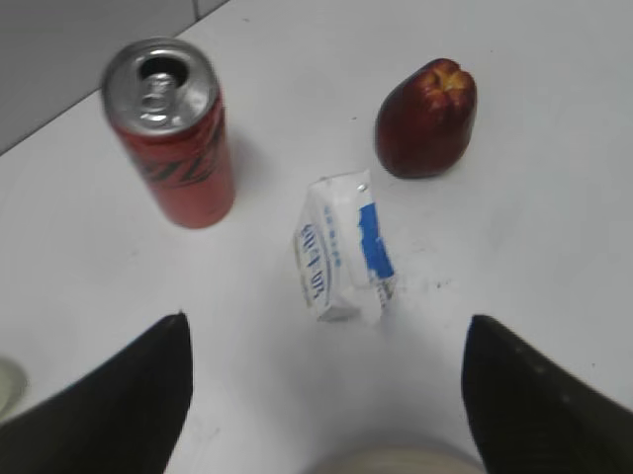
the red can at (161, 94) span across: 5 cm.
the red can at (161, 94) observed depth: 21 cm.
